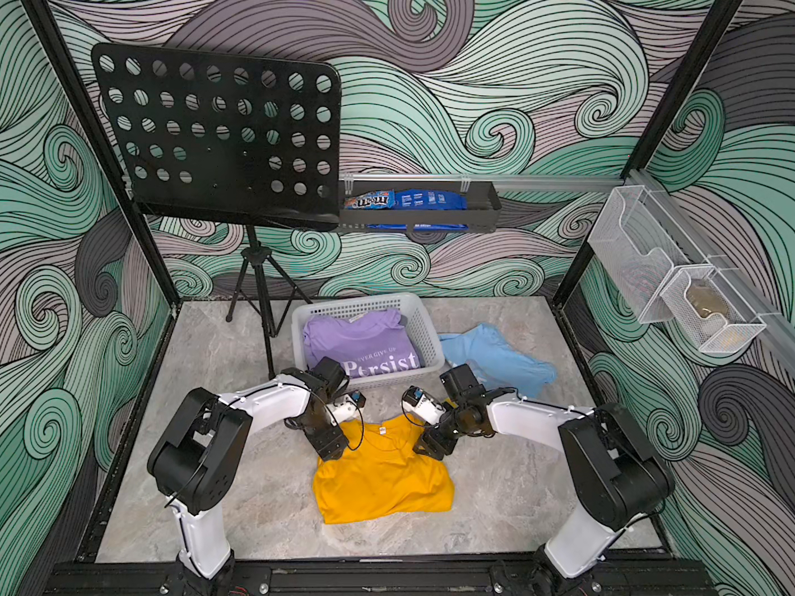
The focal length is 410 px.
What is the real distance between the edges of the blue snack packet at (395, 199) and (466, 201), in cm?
16.9
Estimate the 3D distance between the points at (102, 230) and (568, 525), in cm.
107.8
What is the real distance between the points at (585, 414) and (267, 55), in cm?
84.1
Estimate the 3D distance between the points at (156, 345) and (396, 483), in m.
0.785
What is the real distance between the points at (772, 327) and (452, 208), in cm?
58.6
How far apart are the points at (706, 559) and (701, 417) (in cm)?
26.9
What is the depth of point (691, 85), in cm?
80.3
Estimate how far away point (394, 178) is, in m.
0.983
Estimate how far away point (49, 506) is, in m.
0.760
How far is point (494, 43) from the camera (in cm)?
78.2
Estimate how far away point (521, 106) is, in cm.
87.1
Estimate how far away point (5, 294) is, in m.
0.665
